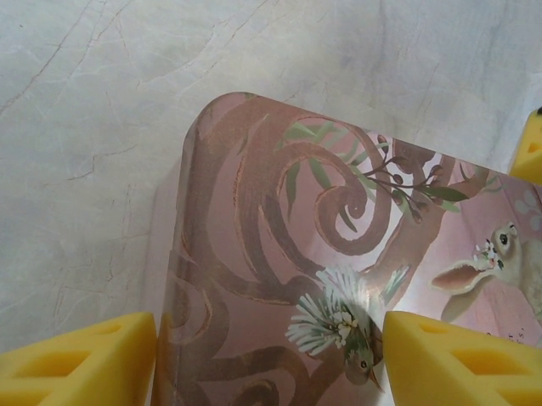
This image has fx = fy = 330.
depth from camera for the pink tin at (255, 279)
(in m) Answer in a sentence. From the viewpoint of this photo, the pink tin at (255, 279) is 0.078 meters away.
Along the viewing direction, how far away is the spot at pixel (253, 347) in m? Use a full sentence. The distance between the camera and the spot at pixel (253, 347) comes out to 0.075 meters.
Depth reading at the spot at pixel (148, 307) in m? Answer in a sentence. Relative to the camera, the spot at pixel (148, 307) sits at a depth of 0.144 meters.
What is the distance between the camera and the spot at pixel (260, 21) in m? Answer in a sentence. The distance from the camera to the spot at pixel (260, 21) is 0.197 meters.
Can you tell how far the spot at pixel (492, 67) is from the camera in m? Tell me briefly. The spot at pixel (492, 67) sits 0.312 meters from the camera.
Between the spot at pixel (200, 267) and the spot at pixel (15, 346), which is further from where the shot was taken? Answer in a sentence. Between the spot at pixel (15, 346) and the spot at pixel (200, 267), the object deeper in the scene is the spot at pixel (15, 346).
